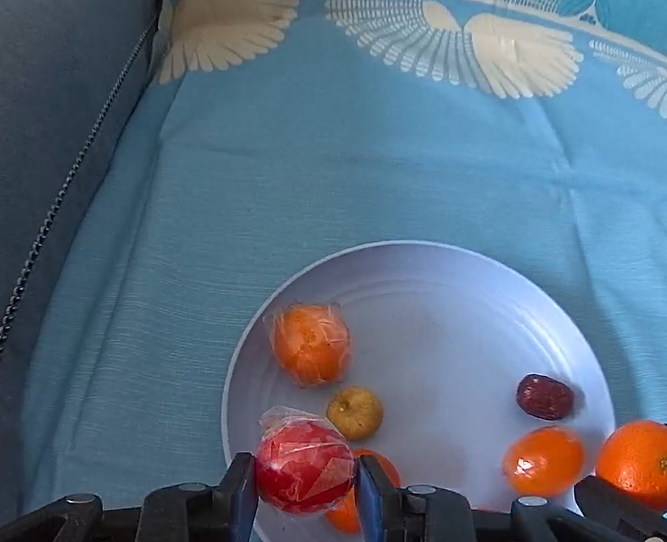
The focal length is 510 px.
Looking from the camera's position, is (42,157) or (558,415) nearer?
(558,415)

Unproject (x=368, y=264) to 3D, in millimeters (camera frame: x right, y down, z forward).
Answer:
(19, -4, 280)

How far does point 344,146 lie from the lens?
0.366m

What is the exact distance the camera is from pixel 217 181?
1.089ft

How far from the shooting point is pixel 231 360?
0.256 m

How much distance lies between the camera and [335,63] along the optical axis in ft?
1.418

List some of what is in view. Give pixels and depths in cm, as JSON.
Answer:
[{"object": "round red fruit", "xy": [303, 466], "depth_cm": 13.5}, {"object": "smooth pale plate", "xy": [461, 303], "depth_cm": 28.0}]

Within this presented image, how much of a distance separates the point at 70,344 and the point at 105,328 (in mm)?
22

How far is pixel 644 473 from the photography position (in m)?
0.144

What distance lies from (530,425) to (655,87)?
45.6cm

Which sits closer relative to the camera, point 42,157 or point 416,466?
point 416,466

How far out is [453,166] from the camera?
0.362 metres

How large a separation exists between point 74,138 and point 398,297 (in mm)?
230

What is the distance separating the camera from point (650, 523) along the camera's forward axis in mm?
124

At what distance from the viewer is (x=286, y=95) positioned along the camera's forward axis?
39.9cm

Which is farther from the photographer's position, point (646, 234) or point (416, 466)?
point (646, 234)

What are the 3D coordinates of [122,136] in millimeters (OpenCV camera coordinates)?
(-163, -110, 369)

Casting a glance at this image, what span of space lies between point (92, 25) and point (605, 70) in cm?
49.2
